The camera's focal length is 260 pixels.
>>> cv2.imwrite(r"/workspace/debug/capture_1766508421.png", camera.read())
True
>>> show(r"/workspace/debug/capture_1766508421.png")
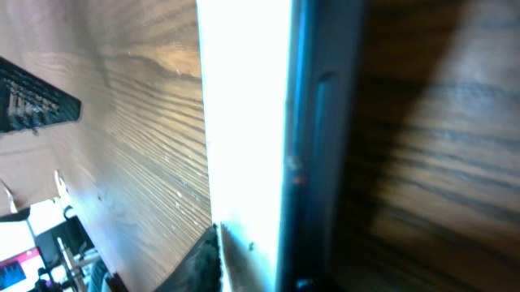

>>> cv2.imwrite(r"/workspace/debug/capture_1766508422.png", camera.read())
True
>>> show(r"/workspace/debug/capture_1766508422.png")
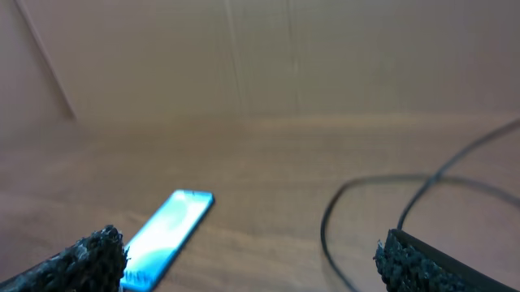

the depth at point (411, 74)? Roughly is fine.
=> around 52 cm
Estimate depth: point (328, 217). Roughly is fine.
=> around 33 cm
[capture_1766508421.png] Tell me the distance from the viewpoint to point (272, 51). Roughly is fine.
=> around 5 cm
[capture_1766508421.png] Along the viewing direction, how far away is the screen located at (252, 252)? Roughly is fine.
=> around 8 cm
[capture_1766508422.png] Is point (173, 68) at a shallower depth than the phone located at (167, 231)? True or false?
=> false
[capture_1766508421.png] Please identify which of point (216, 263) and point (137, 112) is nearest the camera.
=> point (216, 263)
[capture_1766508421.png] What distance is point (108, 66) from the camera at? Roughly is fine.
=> around 19 cm
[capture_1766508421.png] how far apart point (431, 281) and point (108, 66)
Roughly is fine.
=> around 22 cm
